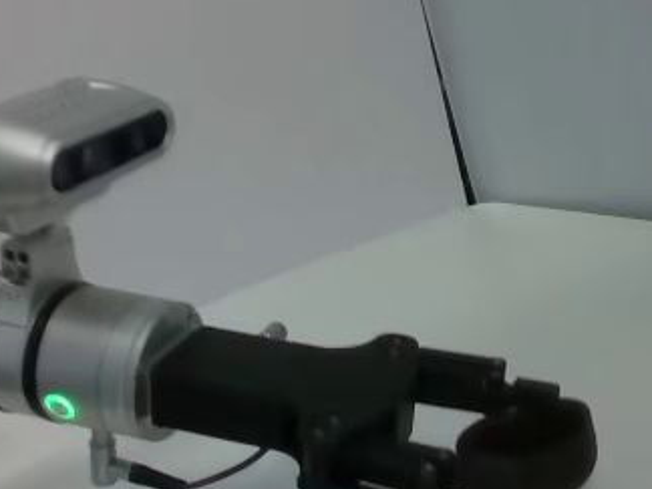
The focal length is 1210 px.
**Question:** Is the spot at (552, 77) more in the foreground than the teacup at (526, 451)?
Options: Yes | No
**Answer:** No

**Question:** Determine whether the spot at (602, 349) or the spot at (141, 335) is closer to the camera.
Options: the spot at (141, 335) | the spot at (602, 349)
**Answer:** the spot at (141, 335)

**Question:** Is the spot at (71, 331) farther from the camera than the spot at (81, 51), or is it the other way around?
Options: the spot at (71, 331) | the spot at (81, 51)
**Answer:** the spot at (81, 51)

**Question:** Depth to the spot at (21, 41), please.
Options: 530 millimeters | 330 millimeters | 851 millimeters | 206 millimeters
**Answer:** 851 millimeters

**Question:** Is the spot at (186, 107) in excess of 2000 millimeters from the lens?
Options: Yes | No
**Answer:** No

**Question:** How far apart, point to point, are the spot at (602, 349) and the spot at (21, 41)?
Options: 243 millimeters | 861 millimeters | 457 millimeters | 1620 millimeters
**Answer:** 457 millimeters

**Question:** How far do you reckon the spot at (81, 51) is from the teacup at (526, 451)?
Options: 385 millimeters | 545 millimeters | 1092 millimeters | 771 millimeters
**Answer:** 545 millimeters

**Question:** how far apart the spot at (552, 77) and the spot at (141, 335)
Options: 148 millimeters | 275 millimeters | 80 millimeters | 510 millimeters
**Answer:** 510 millimeters

